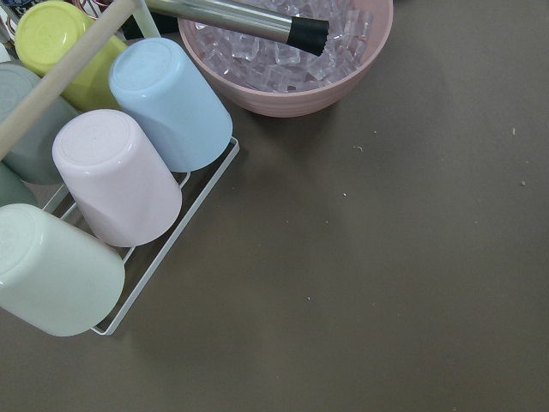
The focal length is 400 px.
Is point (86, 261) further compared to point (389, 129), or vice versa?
point (389, 129)

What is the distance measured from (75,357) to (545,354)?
0.423m

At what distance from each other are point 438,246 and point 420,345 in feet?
0.310

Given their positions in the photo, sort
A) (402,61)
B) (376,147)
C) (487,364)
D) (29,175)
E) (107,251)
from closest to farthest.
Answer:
(107,251)
(29,175)
(487,364)
(376,147)
(402,61)

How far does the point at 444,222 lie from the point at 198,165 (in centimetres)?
24.5

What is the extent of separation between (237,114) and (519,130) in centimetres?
30.3

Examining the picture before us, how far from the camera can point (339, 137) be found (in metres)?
0.428

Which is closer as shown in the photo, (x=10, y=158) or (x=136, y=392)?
(x=10, y=158)

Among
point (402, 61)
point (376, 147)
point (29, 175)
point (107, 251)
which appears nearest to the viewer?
point (107, 251)

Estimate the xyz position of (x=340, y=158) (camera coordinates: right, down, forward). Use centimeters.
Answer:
(6.9, -5.3, 42.0)

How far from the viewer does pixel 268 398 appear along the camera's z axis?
348 mm

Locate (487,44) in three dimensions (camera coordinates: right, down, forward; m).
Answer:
(0.247, -0.190, 0.461)

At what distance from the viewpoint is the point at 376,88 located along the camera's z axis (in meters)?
0.447

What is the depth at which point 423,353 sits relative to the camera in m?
0.355

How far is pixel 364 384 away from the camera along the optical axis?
0.349m

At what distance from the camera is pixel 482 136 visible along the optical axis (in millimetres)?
423

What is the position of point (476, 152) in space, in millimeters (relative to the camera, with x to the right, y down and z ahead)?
(211, -59, 417)

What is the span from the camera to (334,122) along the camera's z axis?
0.435m

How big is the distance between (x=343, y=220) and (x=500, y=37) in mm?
295

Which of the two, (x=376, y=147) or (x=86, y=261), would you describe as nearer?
(x=86, y=261)

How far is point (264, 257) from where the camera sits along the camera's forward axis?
389 mm

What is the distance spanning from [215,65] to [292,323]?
0.253 metres

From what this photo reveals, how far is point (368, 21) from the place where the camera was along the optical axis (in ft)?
1.259
